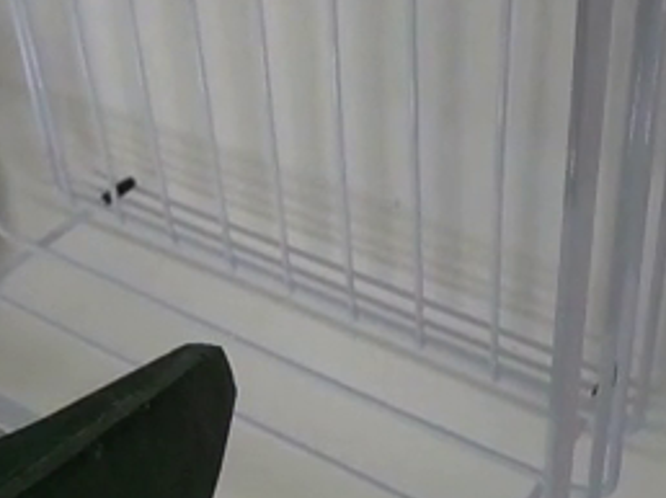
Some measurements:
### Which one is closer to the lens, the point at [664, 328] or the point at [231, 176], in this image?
the point at [664, 328]

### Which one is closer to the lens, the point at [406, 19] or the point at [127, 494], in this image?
the point at [127, 494]

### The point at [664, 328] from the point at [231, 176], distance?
roughly 7.2 inches

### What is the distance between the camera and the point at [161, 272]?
roughly 18.6 inches

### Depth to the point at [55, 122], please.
roughly 18.5 inches

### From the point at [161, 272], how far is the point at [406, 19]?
roughly 7.9 inches

